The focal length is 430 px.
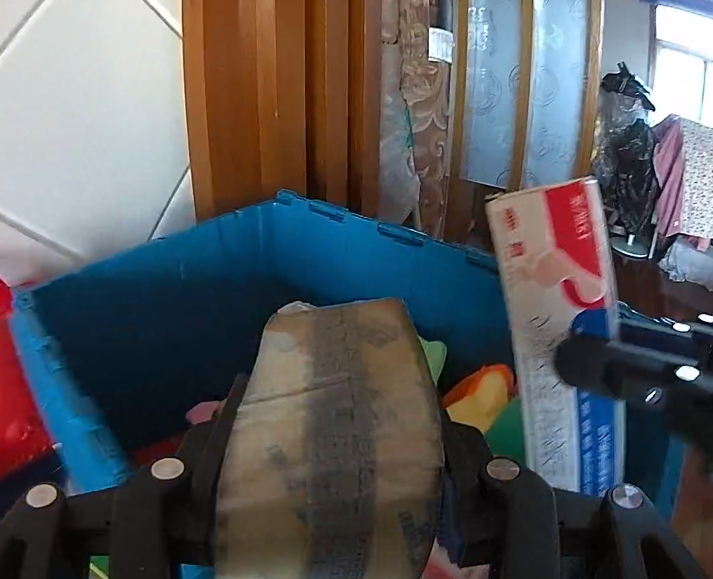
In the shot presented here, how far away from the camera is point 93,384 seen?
450mm

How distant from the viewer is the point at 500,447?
0.934 feet

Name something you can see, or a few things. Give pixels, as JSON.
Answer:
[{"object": "bright window", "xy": [705, 83]}]

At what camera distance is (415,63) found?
1042 mm

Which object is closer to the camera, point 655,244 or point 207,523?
point 207,523

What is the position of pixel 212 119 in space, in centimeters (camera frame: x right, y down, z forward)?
(-23.0, -27.5, 63.1)

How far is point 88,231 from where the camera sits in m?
0.605

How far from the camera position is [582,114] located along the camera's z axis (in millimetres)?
1121

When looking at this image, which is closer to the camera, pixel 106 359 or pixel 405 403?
pixel 405 403

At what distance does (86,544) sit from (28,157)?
63.8 cm

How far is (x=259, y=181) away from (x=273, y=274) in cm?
22.9

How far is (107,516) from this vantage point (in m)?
0.067

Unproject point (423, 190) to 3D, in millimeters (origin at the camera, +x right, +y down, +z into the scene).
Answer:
(195, -284, 1210)

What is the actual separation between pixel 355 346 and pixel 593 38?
4.345ft

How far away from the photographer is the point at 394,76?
1.026 m

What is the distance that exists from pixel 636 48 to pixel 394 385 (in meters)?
3.917

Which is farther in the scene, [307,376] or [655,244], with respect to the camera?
[655,244]

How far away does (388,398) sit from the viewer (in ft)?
0.329
